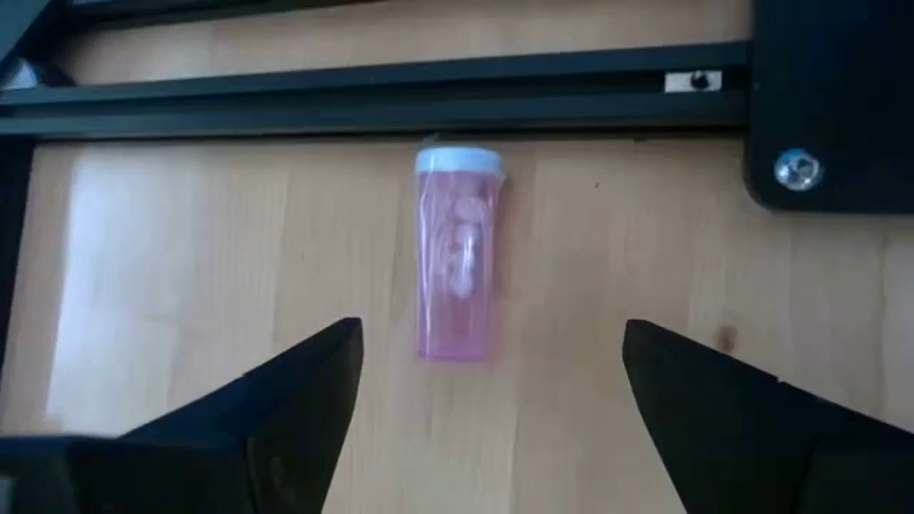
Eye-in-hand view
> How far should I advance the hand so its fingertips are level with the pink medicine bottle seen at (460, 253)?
Roughly 43 millimeters
